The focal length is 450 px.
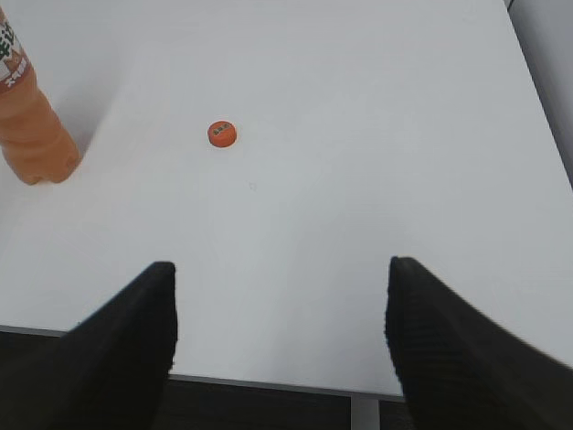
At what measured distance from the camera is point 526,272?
1.275ft

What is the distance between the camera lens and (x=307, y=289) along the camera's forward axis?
14.93 inches

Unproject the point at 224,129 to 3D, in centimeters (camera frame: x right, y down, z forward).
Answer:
(-6.5, -8.9, 46.3)

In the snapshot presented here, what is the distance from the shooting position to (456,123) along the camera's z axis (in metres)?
0.486

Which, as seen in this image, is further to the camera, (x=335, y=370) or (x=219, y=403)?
(x=219, y=403)

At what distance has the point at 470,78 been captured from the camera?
52.6 centimetres

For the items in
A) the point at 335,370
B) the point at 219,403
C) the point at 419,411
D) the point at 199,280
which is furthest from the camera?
the point at 219,403

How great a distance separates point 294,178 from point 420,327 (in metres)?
0.353

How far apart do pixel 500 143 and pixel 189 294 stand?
34.8 centimetres

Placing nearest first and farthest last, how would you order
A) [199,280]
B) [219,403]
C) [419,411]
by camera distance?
1. [419,411]
2. [199,280]
3. [219,403]

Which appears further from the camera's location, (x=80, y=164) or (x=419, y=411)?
(x=80, y=164)

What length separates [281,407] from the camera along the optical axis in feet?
3.273

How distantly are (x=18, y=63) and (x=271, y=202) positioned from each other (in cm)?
23.6

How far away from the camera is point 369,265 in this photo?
391mm

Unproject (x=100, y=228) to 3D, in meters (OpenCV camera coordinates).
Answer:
(-0.170, 0.012, 0.413)

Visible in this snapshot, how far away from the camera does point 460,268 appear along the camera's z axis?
0.390 meters

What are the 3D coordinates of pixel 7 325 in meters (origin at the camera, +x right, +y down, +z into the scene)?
(-0.221, 0.087, 0.364)

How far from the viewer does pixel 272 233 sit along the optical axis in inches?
16.11

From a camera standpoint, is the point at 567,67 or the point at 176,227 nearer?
the point at 176,227

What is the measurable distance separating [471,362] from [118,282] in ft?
1.165

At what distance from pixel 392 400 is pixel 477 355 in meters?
0.293

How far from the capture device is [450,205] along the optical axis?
42.6cm

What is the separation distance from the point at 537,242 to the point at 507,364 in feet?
1.248
